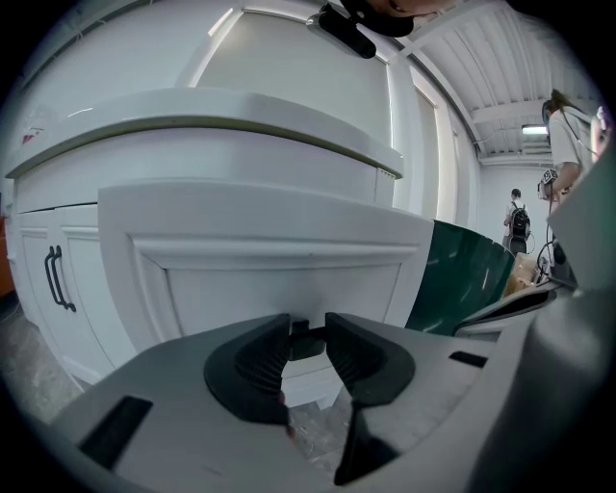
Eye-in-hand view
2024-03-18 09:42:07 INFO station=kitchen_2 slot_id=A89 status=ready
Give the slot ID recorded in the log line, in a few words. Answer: Slot ID A89
What's the camera depth reading for the surface at x=432, y=178 in mm? Number only. Answer: 1278
Need the farther of the surface at x=398, y=332 and the surface at x=437, y=214 from the camera. Answer: surface at x=437, y=214
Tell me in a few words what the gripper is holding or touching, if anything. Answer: apparently a white panel's edge
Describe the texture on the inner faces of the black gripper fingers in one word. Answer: ridged
Does the camera see the dark handle at x=308, y=338 from a shorter distance than the surface at x=306, y=152? Yes or no? Answer: yes
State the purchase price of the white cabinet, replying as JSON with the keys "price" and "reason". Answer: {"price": null, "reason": "The photo can't show what the cabinet cost."}
